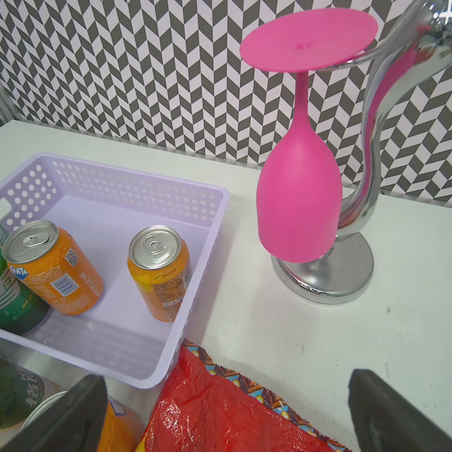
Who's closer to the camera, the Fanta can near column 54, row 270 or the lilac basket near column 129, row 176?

Fanta can

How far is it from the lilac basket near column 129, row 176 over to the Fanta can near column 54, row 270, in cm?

17.2

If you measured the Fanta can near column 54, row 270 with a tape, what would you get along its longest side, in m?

0.120

